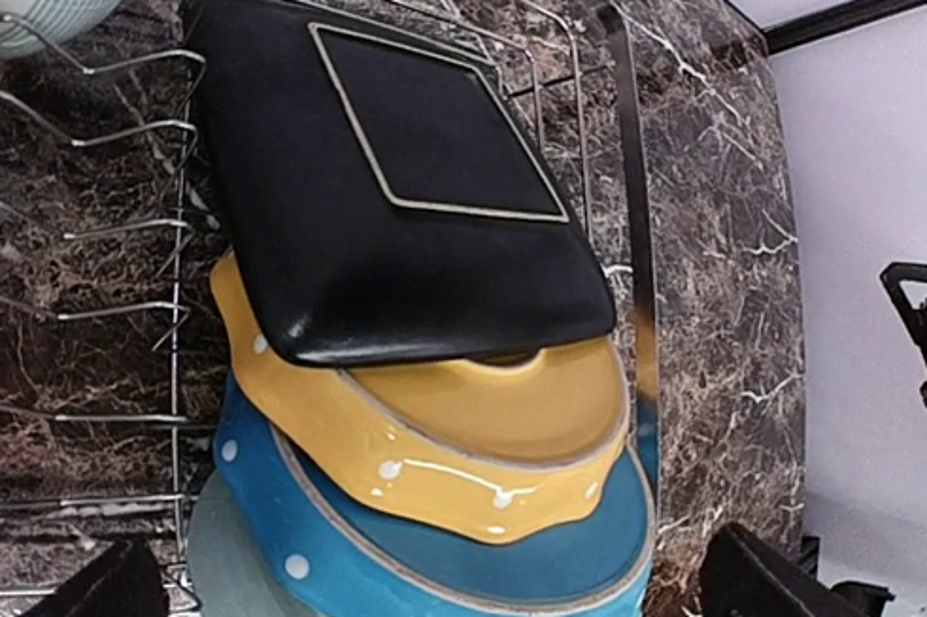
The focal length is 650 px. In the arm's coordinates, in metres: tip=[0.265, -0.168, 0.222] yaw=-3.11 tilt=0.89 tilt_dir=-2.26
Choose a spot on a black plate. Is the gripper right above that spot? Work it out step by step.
Black plate: pixel (401, 225)
Where the gripper would land: (128, 440)
Error right in the image ≈ 0.064 m
Error up in the image ≈ 0.082 m
Image right, in the arm's axes = (cos(yaw), sin(yaw)) = (cos(-3.11), sin(-3.11)) = (-1.000, -0.032)
Image up, in the arm's axes = (-sin(yaw), cos(yaw)) = (0.032, -1.000)
Move = error right · image right + error up · image up = 0.064 · (-1.000, -0.032) + 0.082 · (0.032, -1.000) = (-0.061, -0.084) m
Target = tip + move = (0.265, -0.168) + (-0.061, -0.084) = (0.204, -0.252) m
Distance to move = √((-0.061)² + (-0.084)²) = 0.104 m
Lined up (within 0.02 m)? 0.104 ≥ 0.02, so no
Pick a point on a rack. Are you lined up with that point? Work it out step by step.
Rack: pixel (51, 442)
Where the gripper would land: (128, 440)
Error right in the image ≈ -0.034 m
Error up in the image ≈ -0.001 m
Image right, in the arm's axes = (cos(yaw), sin(yaw)) = (cos(-3.11), sin(-3.11)) = (-1.000, -0.032)
Image up, in the arm's axes = (-sin(yaw), cos(yaw)) = (0.032, -1.000)
Move = error right · image right + error up · image up = -0.034 · (-1.000, -0.032) + (-0.001) · (0.032, -1.000) = (0.034, 0.002) m
Target = tip + move = (0.265, -0.168) + (0.034, 0.002) = (0.299, -0.166) m
Distance to move = √(0.034² + 0.002²) = 0.034 m
Lined up (within 0.02 m)? 0.034 ≥ 0.02, so no
